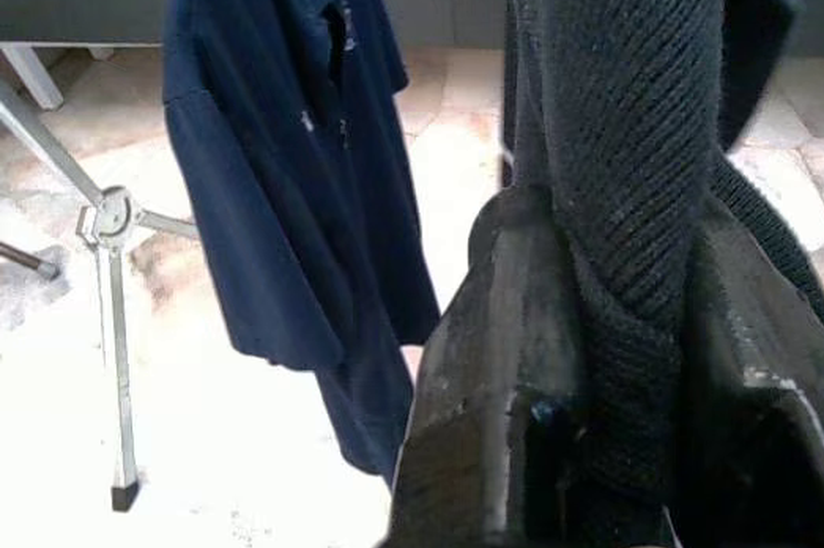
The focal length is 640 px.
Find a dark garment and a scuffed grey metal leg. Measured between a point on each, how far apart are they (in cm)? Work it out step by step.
Dark garment: at (285, 73), depth ≈ 40.7 cm
Scuffed grey metal leg: at (111, 257), depth ≈ 79.6 cm
Gap in the image plane ≈ 38.2 cm
Depth gap = 79.6 - 40.7 = 38.9 cm
Total distance = sqrt(gap in the image plane^2 + depth gap^2) = sqrt(38.2^2 + 38.9^2) = 54.5 cm
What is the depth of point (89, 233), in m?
0.774
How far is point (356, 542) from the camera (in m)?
0.790
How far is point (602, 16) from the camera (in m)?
0.061
